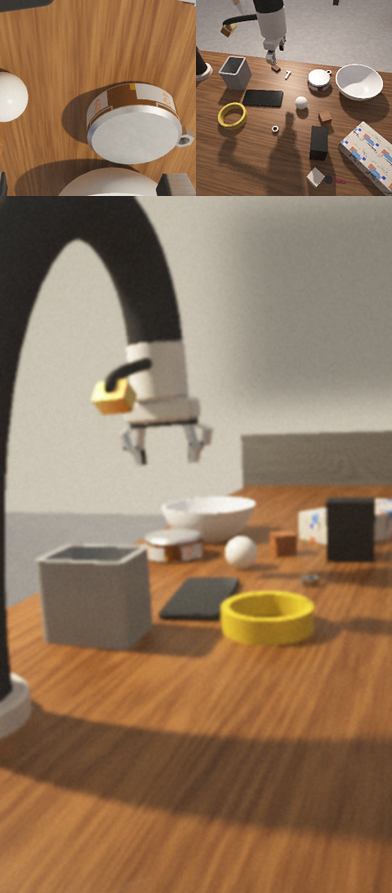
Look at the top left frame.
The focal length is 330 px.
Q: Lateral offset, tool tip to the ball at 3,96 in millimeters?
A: 54 mm left.
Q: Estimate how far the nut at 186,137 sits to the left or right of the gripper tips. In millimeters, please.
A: 124 mm right.
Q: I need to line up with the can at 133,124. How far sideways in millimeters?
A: 55 mm right.
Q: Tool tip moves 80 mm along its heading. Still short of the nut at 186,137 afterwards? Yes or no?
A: Yes.
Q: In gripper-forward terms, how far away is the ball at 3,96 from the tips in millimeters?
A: Approximately 119 mm.
